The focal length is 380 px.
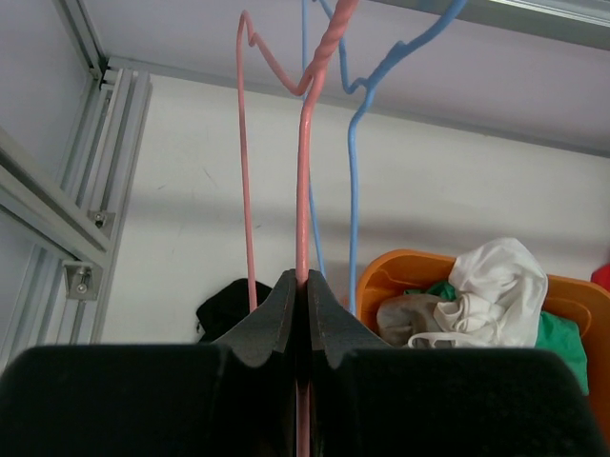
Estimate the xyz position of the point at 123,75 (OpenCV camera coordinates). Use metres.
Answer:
(-0.302, -0.261, 0.608)

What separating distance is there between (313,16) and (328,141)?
0.199m

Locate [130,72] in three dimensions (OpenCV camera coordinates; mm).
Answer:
(-293, -267, 612)

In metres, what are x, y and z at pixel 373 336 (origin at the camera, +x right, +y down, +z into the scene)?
(0.015, 0.023, 0.083)

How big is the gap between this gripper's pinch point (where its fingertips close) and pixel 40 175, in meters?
0.273

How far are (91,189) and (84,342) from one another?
20.8 centimetres

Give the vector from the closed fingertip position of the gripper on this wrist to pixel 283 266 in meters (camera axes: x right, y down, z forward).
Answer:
(-0.035, 0.032, 0.428)

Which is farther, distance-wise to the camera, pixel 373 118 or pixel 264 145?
pixel 373 118

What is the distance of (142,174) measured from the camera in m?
0.578

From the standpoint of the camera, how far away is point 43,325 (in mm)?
504

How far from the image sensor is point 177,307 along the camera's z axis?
0.526 m

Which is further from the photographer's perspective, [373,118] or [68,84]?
[373,118]

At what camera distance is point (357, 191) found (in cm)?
63.2

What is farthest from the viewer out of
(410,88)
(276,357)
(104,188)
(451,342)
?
(410,88)

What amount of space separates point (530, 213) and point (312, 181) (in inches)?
16.93

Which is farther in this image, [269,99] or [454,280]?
[269,99]

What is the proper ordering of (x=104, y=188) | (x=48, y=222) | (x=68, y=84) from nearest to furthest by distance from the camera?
(x=48, y=222), (x=104, y=188), (x=68, y=84)

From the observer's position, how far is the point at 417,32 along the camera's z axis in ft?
1.874

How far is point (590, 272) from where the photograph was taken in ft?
2.290

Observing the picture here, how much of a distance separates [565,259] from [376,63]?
0.503m

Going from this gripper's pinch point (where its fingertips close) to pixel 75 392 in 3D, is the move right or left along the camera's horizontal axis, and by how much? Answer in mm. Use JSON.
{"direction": "left", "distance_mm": 18}

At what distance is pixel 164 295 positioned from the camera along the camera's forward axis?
0.527 m

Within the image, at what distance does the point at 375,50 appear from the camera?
607mm

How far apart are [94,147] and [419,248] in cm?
55.6

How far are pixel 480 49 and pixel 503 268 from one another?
0.371 meters

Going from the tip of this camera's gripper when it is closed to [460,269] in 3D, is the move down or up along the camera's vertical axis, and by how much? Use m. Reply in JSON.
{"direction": "down", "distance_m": 0.026}

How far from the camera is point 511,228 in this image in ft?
2.269
